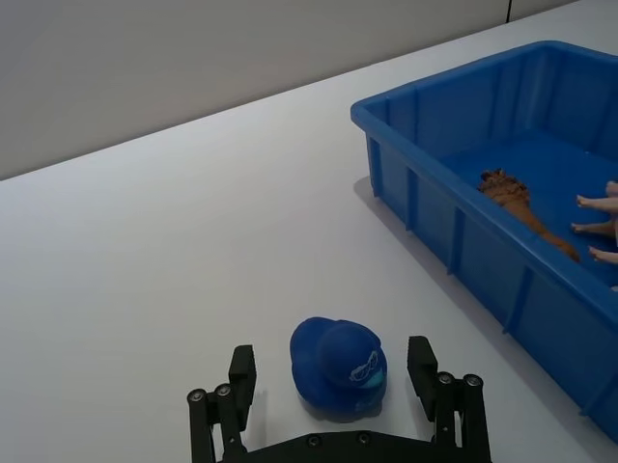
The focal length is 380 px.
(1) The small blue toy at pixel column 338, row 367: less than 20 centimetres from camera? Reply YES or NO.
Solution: YES
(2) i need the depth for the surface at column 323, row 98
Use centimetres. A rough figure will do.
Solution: ~43 centimetres
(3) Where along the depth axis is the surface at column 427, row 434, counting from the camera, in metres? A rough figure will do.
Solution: ~0.17 metres
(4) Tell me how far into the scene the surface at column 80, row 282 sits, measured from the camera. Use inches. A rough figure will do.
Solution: ~10 inches
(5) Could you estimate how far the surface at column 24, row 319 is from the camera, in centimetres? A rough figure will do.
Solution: ~24 centimetres
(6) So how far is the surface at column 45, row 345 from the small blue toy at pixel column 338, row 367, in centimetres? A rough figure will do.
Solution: ~18 centimetres
